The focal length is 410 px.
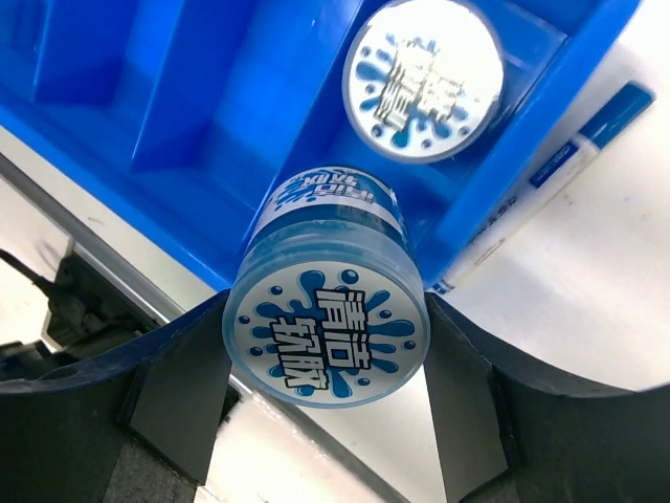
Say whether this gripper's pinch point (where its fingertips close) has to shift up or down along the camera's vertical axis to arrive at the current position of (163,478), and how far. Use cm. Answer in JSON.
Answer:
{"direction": "down", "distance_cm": 3.1}

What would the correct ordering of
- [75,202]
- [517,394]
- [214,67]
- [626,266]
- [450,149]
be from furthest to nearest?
[75,202] > [214,67] > [626,266] > [450,149] > [517,394]

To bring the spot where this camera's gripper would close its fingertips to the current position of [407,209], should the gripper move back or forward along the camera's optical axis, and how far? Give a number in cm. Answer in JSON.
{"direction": "forward", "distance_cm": 9.6}

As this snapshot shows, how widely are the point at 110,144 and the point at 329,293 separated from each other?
0.221m

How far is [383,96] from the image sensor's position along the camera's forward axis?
0.542 feet

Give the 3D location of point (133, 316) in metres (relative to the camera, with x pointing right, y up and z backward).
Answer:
(-0.180, -0.058, -0.347)

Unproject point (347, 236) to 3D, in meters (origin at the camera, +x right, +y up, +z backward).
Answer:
(0.001, 0.003, -0.112)

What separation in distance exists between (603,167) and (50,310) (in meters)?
0.452

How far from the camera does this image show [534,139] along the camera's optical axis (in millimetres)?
145

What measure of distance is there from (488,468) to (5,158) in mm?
451

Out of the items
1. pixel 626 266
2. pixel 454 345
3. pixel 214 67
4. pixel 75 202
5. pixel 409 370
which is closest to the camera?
pixel 454 345

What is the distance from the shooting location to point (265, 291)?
0.111 meters

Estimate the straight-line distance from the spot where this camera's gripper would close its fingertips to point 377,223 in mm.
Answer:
40

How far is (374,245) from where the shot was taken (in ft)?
0.371

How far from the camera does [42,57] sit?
0.239 meters

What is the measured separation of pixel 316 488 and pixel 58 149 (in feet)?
0.989

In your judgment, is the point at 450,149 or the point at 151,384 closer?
the point at 151,384

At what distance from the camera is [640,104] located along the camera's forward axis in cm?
19.0

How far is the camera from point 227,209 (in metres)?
0.269

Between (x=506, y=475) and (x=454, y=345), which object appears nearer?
(x=506, y=475)

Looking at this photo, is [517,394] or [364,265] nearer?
[517,394]

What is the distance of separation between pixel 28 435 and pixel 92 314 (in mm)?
358

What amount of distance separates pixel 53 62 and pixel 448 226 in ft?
0.835

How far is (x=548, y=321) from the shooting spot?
23.9 centimetres

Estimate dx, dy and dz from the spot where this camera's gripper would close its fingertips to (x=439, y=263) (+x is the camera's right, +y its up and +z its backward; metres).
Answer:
(0.044, 0.013, -0.018)

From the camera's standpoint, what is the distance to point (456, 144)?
16.0cm

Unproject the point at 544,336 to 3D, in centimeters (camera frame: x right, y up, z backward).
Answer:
(11.9, -5.2, -24.2)
